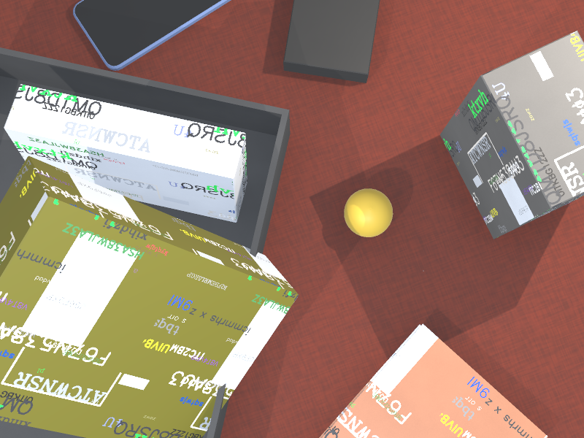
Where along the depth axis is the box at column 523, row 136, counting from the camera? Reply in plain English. Looks like 55.3 centimetres.
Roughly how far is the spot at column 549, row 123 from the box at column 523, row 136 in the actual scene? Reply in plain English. 1.9 centimetres or so.
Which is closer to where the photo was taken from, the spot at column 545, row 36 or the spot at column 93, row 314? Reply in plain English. The spot at column 93, row 314, by the look of it.
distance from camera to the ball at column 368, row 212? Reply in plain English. It's 67.0 centimetres away.
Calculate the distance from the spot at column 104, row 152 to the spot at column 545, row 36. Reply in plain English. roughly 39.1 centimetres
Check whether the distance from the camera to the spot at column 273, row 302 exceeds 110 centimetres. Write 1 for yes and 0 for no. 0
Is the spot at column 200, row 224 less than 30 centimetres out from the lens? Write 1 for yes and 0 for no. 0
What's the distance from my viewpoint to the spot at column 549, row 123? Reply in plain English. That's 55.4 centimetres.
